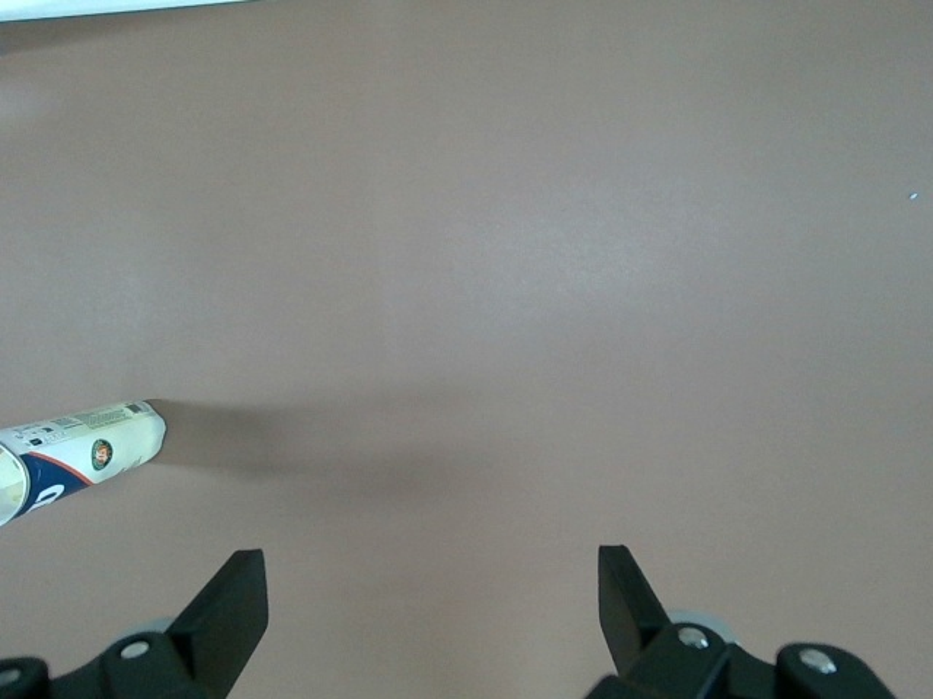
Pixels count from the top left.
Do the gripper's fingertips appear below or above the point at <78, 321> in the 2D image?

Below.

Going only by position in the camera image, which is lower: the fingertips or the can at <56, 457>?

The fingertips.

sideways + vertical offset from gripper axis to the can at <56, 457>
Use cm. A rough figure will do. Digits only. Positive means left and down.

(+31, +6)

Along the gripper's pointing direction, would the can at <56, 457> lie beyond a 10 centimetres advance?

Yep.

